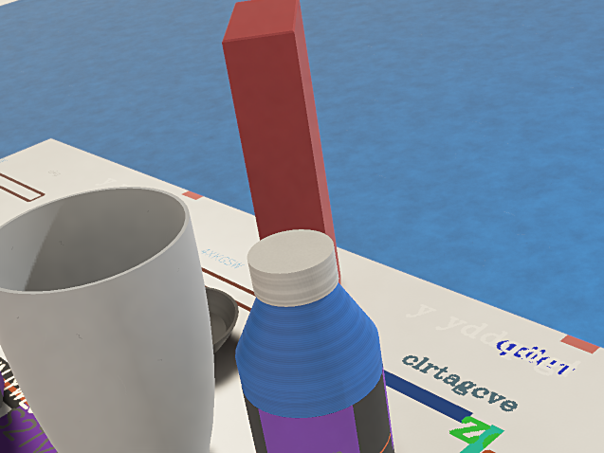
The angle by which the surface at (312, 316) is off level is 62 degrees.
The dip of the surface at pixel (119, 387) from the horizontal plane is 87 degrees.
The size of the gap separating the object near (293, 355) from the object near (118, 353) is 29 millimetres.
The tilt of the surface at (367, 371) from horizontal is 90 degrees.
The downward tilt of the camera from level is 27 degrees.
